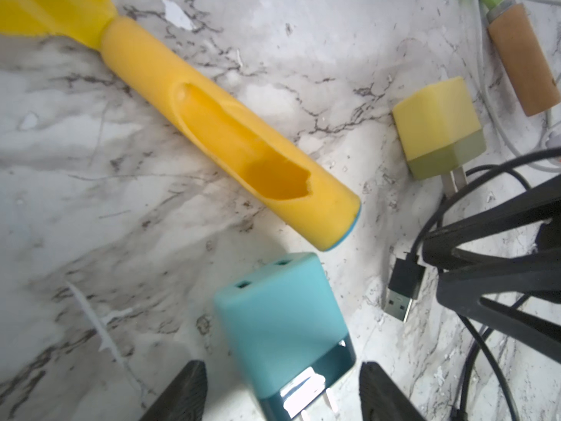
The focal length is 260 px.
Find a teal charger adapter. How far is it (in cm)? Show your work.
Pixel: (281, 329)
Endpoints: (239, 365), (341, 311)
Apparent size = sqrt((341 - 239)^2 + (365 - 311)^2) = 115 px
Real size: about 4.1 cm
Depth = focal length * real size / apparent size = 260 * 4.1 / 115 = 9.3 cm
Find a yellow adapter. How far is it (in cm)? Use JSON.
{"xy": [436, 125], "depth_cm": 13.9}
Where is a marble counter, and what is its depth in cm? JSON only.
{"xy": [27, 190], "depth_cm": 8.3}
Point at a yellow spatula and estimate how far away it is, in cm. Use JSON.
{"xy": [227, 130], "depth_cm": 9.1}
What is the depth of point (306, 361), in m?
0.090
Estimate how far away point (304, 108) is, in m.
0.132
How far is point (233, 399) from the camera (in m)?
0.105
